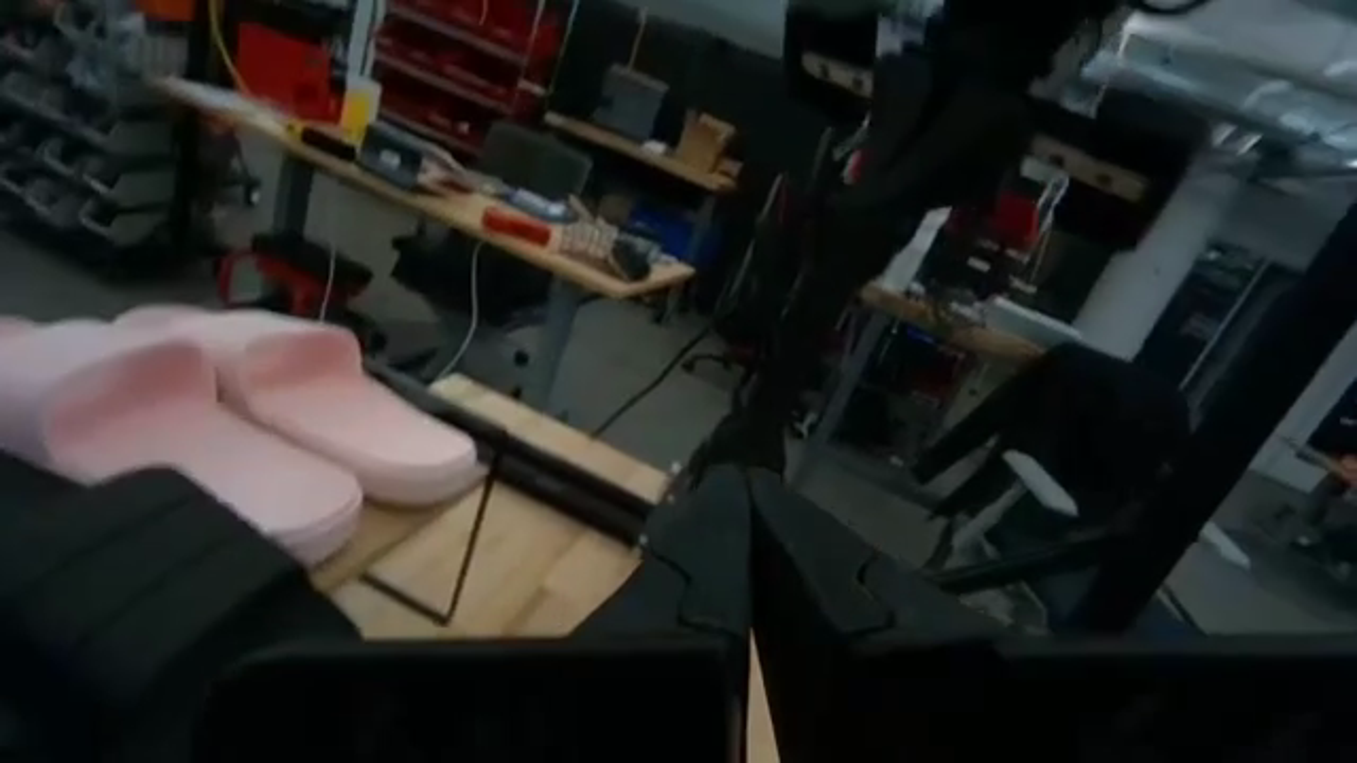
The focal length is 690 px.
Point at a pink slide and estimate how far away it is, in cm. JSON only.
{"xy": [300, 388], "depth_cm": 43.6}
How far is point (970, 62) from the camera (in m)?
0.291
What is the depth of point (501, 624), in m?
0.569
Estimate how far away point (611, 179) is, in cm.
494.9
